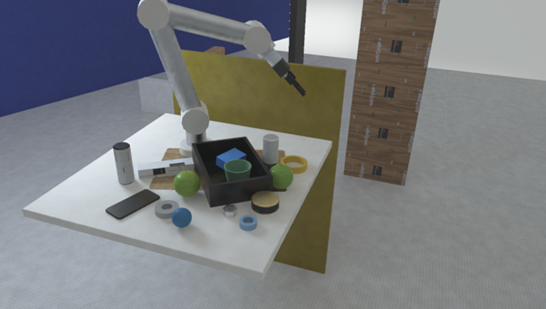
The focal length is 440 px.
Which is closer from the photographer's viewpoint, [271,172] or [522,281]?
[271,172]

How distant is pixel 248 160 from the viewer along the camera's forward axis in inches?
61.64

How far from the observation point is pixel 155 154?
1627mm

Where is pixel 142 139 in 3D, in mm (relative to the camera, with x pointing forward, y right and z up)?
(1734, -515, 60)

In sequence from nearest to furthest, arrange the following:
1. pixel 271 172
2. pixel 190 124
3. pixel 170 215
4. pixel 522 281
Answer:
1. pixel 170 215
2. pixel 271 172
3. pixel 190 124
4. pixel 522 281

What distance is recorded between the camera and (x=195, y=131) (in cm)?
155.9

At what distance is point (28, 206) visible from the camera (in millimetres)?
1315

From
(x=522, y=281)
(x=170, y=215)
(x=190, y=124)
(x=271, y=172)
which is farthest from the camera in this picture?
(x=522, y=281)

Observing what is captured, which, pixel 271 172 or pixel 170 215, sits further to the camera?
pixel 271 172

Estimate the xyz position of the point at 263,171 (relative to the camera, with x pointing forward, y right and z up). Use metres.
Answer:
(1.404, -0.030, -0.055)

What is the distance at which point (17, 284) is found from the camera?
208.8cm

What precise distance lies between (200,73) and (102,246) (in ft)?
3.657

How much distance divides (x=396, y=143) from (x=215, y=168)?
1.642m

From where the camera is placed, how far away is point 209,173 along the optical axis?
59.25 inches

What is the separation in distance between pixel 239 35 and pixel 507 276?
1792mm

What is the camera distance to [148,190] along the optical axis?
139.6cm

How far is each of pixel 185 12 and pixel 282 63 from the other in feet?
1.233

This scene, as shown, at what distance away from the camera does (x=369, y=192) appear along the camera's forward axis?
2.876 metres

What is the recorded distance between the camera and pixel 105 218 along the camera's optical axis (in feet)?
4.176

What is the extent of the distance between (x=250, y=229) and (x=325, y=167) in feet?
2.506

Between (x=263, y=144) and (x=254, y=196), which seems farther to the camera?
(x=263, y=144)

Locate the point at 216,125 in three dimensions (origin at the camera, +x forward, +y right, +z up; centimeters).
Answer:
(186.4, -24.2, 12.2)

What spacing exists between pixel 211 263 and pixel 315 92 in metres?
0.905
